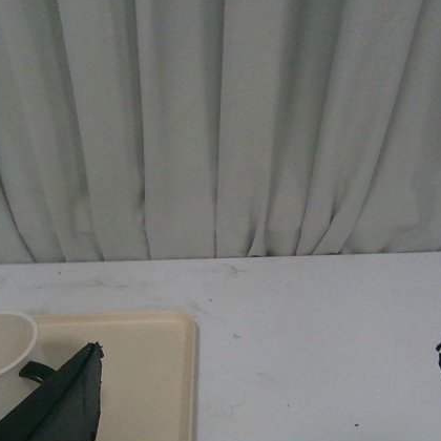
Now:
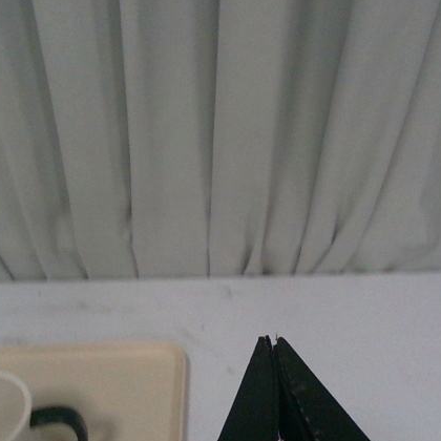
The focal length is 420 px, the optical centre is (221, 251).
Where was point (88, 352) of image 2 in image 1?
[107, 321]
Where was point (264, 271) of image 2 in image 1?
[267, 252]
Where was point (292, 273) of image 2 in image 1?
[293, 254]
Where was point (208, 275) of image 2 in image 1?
[215, 256]
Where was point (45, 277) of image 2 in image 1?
[64, 260]
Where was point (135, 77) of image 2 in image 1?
[149, 70]
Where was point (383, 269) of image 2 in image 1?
[379, 249]
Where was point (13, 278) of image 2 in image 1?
[35, 261]
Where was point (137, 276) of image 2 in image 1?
[148, 257]
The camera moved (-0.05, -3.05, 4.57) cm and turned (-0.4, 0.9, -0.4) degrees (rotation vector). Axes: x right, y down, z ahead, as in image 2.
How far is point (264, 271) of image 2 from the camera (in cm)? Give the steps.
Same point in image 1: (267, 252)
Lens distortion: small
Corrected for the turn = (267, 252) rotated by (0.4, -0.9, 0.4) degrees = (260, 249)
Parallax in y = 249 - 271 = -22 px
Pixels from centre = 249 - 251 = -2 px
Depth = (focal length * move down - pixels from centre * move ahead) / parallax = (420 * (-3.05) - (-2) * 4.57) / (-22) = (-1281 - (-9.14)) / (-22) = -1271.86 / (-22) = 57.8 cm
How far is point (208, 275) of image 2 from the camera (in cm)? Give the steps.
Same point in image 1: (215, 256)
Lens distortion: small
Corrected for the turn = (215, 256) rotated by (0.4, -0.9, 0.4) degrees = (208, 253)
Parallax in y = 253 - 275 = -22 px
Pixels from centre = 253 - 251 = 2 px
Depth = (focal length * move down - pixels from centre * move ahead) / parallax = (420 * (-3.05) - 2 * 4.57) / (-22) = (-1281 - 9.14) / (-22) = -1290.14 / (-22) = 58.6 cm
